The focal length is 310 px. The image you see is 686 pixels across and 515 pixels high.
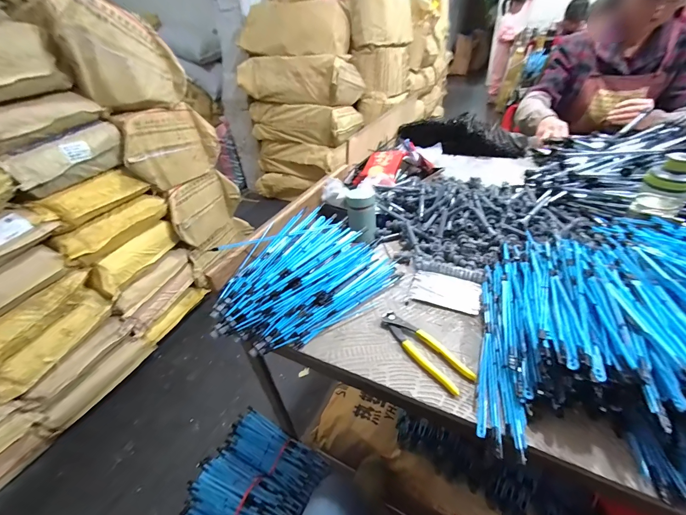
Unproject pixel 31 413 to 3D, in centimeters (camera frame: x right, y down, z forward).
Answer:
(-106.1, 53.0, 104.6)

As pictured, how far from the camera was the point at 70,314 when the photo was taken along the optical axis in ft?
3.681

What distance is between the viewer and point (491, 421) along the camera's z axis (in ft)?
1.269

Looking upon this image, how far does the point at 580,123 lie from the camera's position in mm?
1118

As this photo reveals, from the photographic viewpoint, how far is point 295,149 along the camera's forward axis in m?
2.101

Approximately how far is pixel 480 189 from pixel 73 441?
1.574m

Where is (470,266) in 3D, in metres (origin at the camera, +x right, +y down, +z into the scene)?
(0.253, 0.018, 0.609)

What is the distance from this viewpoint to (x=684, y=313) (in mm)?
358

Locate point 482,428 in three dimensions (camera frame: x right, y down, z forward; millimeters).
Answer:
(174, 213, 383)

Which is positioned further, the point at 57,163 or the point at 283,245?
the point at 57,163

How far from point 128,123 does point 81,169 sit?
243mm

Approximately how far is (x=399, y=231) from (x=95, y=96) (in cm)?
126.5

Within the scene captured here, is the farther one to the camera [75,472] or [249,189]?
[249,189]

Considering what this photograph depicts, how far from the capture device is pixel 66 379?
112.4 cm

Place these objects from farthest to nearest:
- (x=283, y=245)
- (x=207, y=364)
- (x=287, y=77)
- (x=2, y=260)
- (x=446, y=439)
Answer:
(x=287, y=77) > (x=207, y=364) > (x=2, y=260) > (x=446, y=439) > (x=283, y=245)

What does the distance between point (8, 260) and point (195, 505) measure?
3.072 ft

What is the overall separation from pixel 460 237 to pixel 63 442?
4.975ft

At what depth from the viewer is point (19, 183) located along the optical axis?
94.7 centimetres

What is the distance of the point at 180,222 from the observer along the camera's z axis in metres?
1.417

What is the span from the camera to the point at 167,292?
56.33 inches

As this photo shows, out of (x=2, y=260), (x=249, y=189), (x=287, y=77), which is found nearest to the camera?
(x=2, y=260)

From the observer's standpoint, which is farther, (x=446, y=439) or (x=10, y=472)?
(x=10, y=472)

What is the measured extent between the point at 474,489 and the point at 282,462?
503mm
